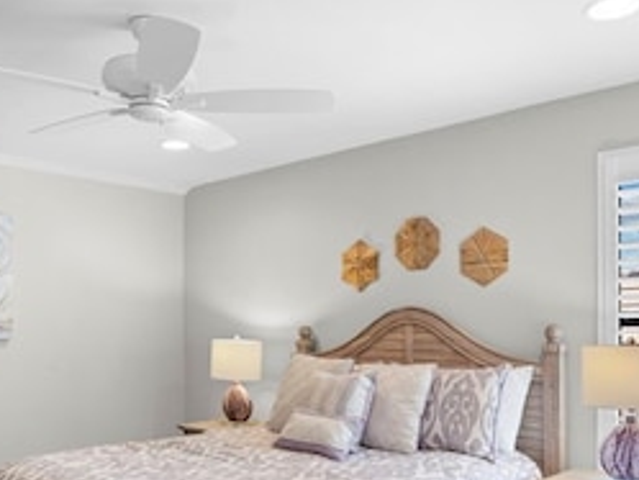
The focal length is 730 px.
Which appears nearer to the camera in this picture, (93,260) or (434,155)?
(434,155)

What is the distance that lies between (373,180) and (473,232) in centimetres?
79

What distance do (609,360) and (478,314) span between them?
41.7 inches

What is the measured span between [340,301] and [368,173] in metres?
0.80

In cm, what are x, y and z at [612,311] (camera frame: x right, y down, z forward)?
(136, 36, 347)

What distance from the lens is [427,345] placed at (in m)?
4.09

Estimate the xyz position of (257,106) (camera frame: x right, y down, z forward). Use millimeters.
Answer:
(-236, -480, 2862)

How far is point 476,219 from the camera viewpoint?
13.2 feet

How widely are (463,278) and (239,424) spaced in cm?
173

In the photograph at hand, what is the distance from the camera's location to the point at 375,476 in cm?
281

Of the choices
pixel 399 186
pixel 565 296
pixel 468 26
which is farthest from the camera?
pixel 399 186

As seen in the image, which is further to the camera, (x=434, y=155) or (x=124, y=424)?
(x=124, y=424)

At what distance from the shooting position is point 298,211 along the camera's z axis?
4.94 meters

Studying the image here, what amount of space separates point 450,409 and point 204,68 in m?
1.92

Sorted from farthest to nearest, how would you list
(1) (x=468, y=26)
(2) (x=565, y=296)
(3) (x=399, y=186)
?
(3) (x=399, y=186), (2) (x=565, y=296), (1) (x=468, y=26)

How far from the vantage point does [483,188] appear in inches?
158

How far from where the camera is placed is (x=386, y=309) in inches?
173

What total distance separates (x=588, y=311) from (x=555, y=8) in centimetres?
146

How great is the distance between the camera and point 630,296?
11.3 feet

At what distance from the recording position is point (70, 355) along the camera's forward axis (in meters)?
4.88

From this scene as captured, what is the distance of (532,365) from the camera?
3.66 meters

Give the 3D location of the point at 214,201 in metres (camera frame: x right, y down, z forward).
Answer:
(-0.79, -0.25, 5.53)
